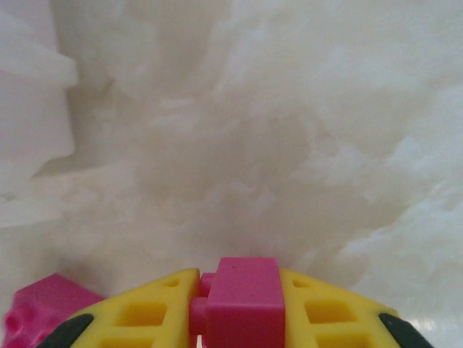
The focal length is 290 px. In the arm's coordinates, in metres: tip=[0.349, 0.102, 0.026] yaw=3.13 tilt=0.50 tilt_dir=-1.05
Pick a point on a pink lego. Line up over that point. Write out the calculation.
Pink lego: at (44, 304)
Spot straight below the gripper: (233, 284)
Error right in the picture: about -0.074 m
Error up in the picture: about -0.014 m
Picture right, in the arm's axes = (cos(yaw), sin(yaw)) = (cos(3.13), sin(3.13)) = (-1.000, 0.012)
Picture up, in the arm's axes = (-sin(yaw), cos(yaw)) = (-0.012, -1.000)
Move = error right * picture right + error up * picture up = -0.074 * (-1.000, 0.012) + (-0.014) * (-0.012, -1.000) = (0.074, 0.013) m
New position = tip + move = (0.349, 0.102) + (0.074, 0.013) = (0.423, 0.115) m
Distance to move = sqrt(0.074^2 + 0.013^2) = 0.075 m
Lined up before moving (within 0.02 m)? 0.075 >= 0.02, so no
